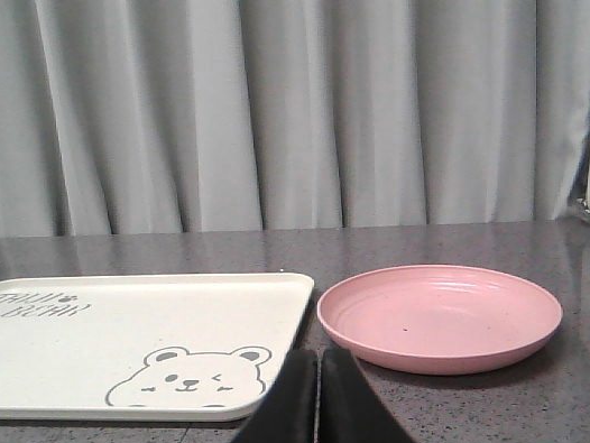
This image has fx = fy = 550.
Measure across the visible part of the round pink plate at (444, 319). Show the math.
Physical span ≈ 19.0 cm
Endpoints: (320, 319), (560, 319)
Apparent span = 560 − 320 = 240 px
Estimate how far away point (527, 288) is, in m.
0.497
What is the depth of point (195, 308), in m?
0.556
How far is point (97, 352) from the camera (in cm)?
47.5
